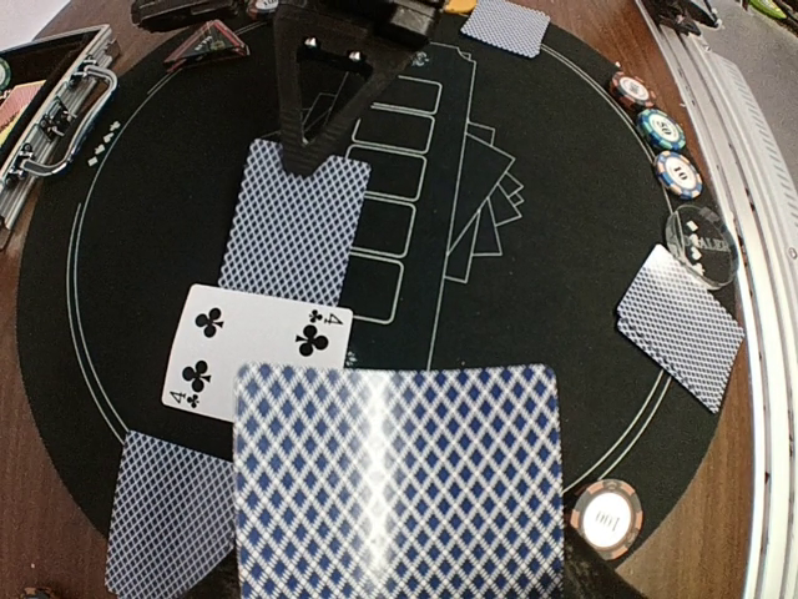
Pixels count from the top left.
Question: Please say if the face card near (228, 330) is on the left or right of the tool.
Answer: left

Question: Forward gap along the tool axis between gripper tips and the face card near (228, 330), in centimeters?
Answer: 10.5 centimeters

